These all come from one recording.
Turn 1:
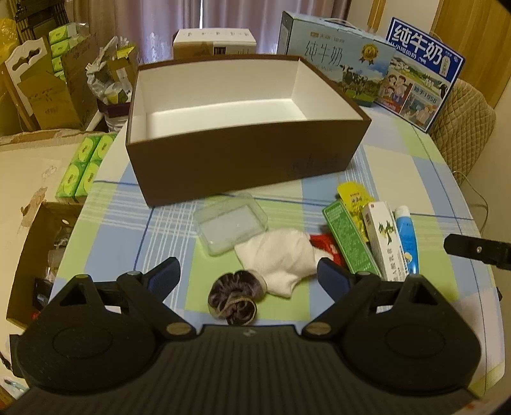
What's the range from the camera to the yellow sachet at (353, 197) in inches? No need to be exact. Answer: ~14 inches
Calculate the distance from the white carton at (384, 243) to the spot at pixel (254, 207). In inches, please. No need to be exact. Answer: ~7 inches
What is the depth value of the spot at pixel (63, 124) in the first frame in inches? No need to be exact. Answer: ~32 inches
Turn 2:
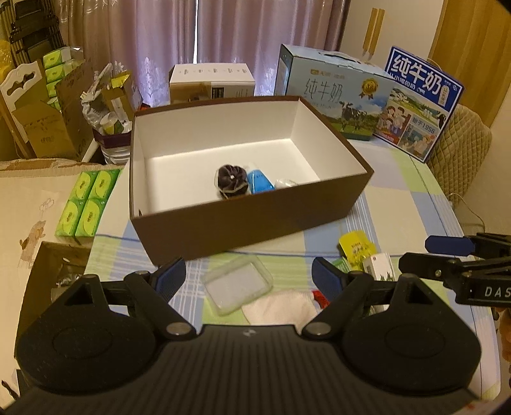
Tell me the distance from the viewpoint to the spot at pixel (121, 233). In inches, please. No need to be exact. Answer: ~14 inches
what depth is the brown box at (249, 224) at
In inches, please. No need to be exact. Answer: ~12 inches
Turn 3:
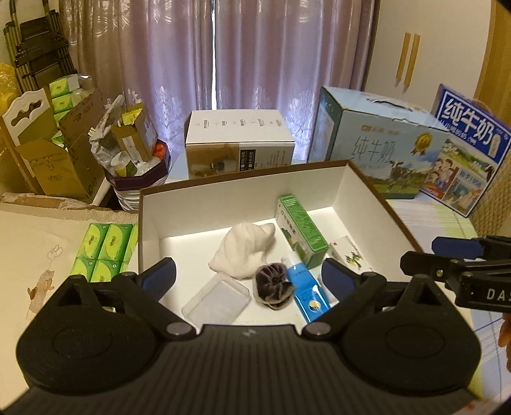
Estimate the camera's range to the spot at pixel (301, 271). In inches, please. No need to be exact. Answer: ~13 inches
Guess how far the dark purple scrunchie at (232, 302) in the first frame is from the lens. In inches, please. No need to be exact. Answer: ~9 inches
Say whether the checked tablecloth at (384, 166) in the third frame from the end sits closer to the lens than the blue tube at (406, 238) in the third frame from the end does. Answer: nope
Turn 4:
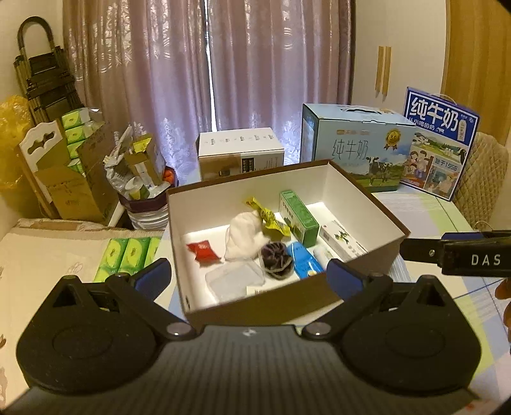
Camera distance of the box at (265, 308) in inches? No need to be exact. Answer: ~11 inches
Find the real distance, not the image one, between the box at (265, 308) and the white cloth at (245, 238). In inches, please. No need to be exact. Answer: ~7 inches
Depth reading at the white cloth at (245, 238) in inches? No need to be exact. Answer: ~17 inches
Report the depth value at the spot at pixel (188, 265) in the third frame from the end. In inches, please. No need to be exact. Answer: ~13 inches
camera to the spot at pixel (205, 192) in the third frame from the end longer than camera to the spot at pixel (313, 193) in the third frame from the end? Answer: yep
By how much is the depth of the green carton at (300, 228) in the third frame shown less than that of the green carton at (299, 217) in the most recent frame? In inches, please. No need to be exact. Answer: 3 inches
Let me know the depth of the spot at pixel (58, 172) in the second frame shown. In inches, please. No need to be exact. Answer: ~31 inches
